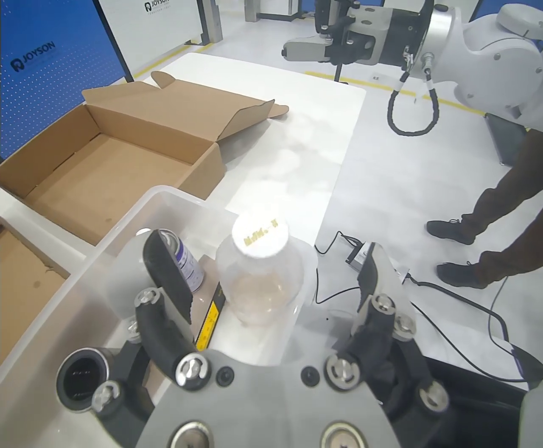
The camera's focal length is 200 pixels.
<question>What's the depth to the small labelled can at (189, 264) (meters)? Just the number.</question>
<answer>0.22</answer>
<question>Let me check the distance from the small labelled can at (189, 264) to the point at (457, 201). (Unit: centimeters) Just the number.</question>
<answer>171</answer>
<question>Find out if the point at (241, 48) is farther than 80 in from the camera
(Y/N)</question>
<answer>Y</answer>
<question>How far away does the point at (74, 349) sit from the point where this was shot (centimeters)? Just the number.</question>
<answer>19</answer>
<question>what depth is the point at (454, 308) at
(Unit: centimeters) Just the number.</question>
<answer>91</answer>
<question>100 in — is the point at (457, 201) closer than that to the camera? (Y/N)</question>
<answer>Y</answer>
